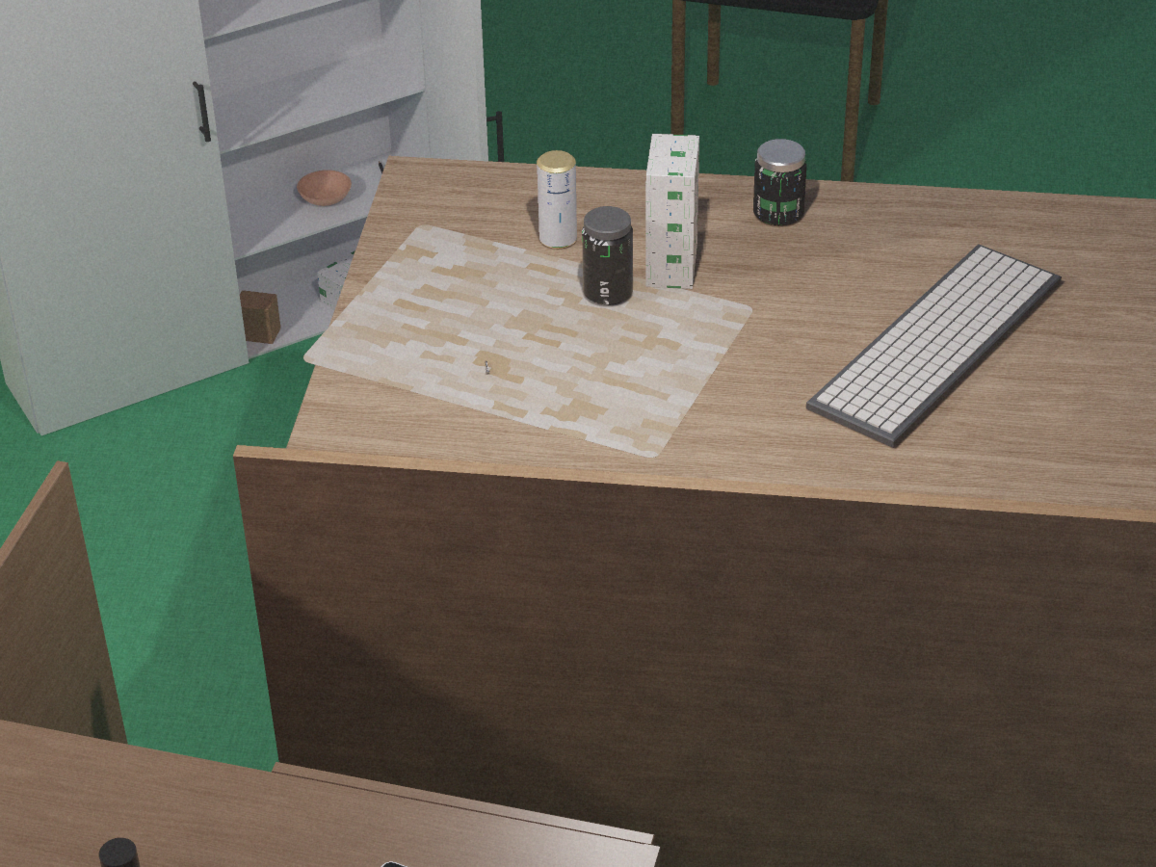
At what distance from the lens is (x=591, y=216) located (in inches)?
118.56

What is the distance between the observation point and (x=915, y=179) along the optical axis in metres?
4.97

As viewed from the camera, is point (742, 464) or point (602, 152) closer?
point (742, 464)

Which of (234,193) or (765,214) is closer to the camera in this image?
(765,214)

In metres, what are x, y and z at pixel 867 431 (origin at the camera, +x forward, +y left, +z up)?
(2.836, -0.363, 0.003)

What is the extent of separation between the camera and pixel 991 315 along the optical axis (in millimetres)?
3005

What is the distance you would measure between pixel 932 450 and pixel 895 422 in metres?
0.06

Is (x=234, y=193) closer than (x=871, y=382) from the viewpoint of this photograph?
No

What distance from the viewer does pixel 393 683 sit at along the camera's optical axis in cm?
284.6

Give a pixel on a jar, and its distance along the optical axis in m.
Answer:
(779, 182), 3.148 m

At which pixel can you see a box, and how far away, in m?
(671,211), 3.010 m

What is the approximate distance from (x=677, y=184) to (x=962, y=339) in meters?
0.43

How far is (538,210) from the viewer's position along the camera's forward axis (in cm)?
314.5

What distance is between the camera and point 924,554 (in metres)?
2.59

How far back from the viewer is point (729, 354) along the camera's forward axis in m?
2.98

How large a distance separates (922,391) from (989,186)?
7.121 ft

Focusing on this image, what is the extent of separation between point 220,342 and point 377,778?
5.442ft

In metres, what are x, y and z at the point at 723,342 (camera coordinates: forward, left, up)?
(2.996, -0.193, 0.121)

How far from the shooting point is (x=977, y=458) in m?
2.81
